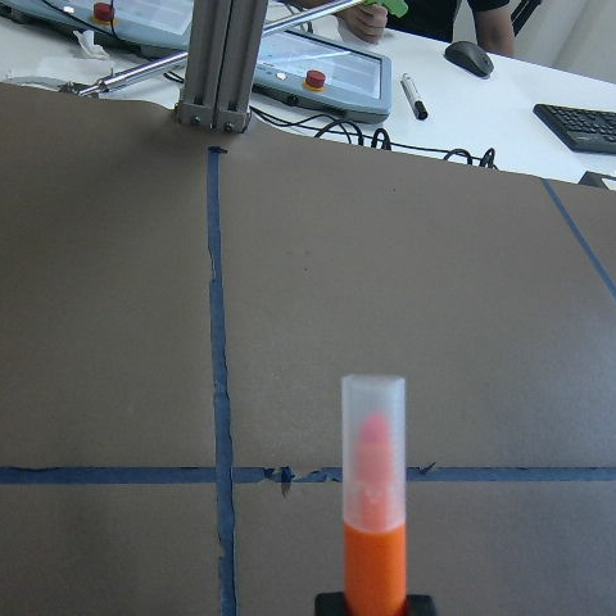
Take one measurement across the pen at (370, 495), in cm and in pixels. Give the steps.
True span ≈ 1.5 cm
Endpoints: (343, 495), (404, 495)
Apparent span = 404 − 343 = 61 px
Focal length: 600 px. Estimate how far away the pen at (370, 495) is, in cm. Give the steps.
Distance from the camera = focal length × true span / apparent span = 600 × 1.5 / 61 = 14.8 cm
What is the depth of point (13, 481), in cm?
31.0
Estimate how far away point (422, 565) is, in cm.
34.2
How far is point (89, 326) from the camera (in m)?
0.392
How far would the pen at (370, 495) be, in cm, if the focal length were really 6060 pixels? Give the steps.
Distance from the camera = focal length × true span / apparent span = 6060 × 1.5 / 61 = 149.0 cm
